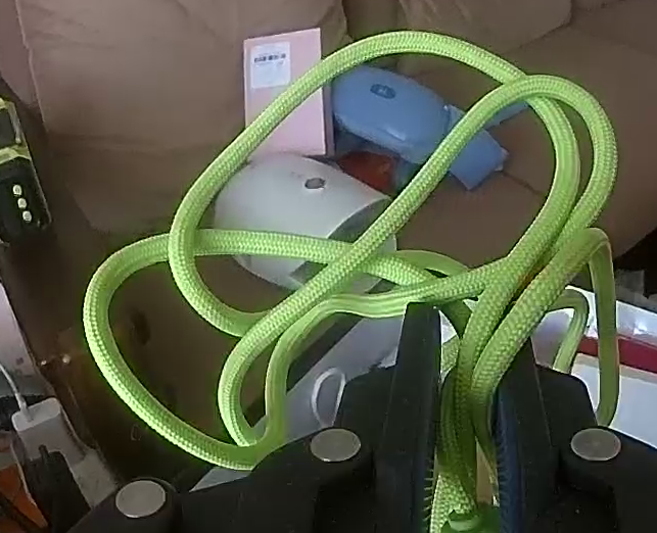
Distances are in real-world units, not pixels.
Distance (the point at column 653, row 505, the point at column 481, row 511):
4.7cm
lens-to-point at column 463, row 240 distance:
78.0cm
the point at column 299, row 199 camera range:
69.1cm
